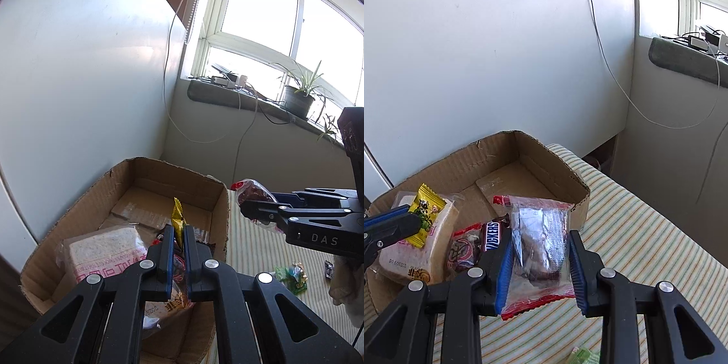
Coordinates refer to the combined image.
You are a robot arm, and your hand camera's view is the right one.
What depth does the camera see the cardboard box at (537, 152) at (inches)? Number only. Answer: 10.2
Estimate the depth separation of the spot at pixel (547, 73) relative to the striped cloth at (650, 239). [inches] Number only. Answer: 3.6
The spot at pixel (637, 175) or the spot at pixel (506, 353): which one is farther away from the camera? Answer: spot at pixel (637, 175)
